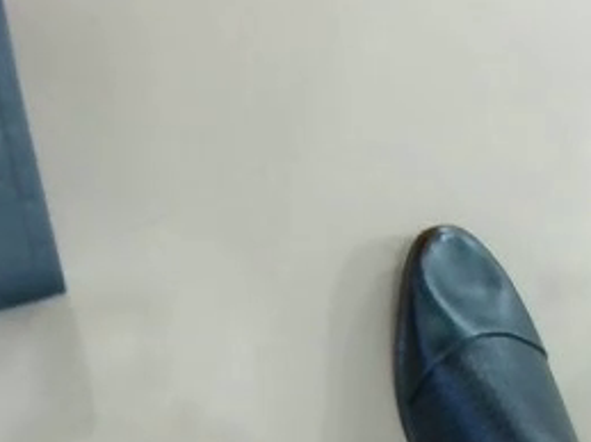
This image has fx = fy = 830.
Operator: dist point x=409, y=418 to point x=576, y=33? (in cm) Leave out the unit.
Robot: 28.0
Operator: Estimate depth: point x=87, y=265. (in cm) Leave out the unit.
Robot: 40.0
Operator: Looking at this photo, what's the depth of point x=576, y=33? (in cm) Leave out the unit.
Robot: 51.8
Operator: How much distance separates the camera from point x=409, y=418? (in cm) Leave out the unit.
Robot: 41.4
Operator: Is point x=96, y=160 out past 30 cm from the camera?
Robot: Yes.
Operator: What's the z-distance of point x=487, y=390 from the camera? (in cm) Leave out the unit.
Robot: 39.1
